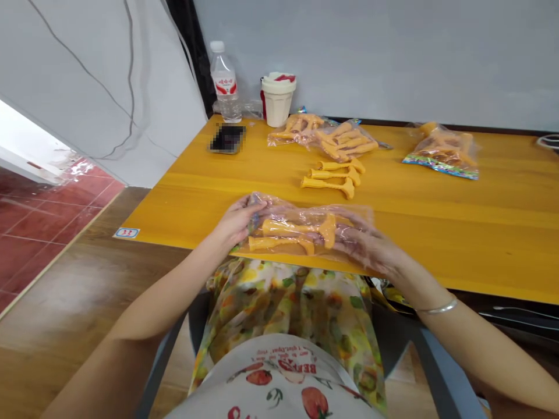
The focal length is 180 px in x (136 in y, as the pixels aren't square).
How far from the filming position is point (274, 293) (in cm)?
47.3

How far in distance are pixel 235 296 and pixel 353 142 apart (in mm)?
599

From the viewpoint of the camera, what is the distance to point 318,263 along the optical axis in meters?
0.313

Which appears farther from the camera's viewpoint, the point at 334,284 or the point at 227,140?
the point at 227,140

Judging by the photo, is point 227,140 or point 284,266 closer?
point 284,266

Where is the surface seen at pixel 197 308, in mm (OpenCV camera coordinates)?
(-205, 322, 444)

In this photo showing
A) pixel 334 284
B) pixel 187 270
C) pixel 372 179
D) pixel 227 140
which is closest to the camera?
pixel 187 270

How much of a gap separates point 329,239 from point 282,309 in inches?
10.78

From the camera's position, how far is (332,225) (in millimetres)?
292

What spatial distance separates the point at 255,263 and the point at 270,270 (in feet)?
0.156

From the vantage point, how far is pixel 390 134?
0.590 metres

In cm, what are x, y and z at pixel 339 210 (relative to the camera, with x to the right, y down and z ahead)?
(9.9, 0.3, 31.7)

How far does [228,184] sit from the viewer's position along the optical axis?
1.388 feet

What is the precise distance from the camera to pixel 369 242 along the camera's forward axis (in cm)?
26.1

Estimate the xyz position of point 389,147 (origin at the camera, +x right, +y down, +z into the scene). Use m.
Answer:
(0.295, -0.223, 0.518)

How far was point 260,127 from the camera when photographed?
57.0 centimetres

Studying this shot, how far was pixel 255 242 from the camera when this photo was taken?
313mm

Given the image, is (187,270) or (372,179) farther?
(372,179)

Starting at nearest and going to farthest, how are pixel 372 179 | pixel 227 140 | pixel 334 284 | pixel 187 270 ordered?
pixel 187 270
pixel 372 179
pixel 334 284
pixel 227 140

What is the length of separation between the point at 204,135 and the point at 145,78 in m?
0.308

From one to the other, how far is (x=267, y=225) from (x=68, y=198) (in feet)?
6.506

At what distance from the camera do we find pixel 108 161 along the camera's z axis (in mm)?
1006

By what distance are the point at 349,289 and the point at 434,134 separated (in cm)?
55.3
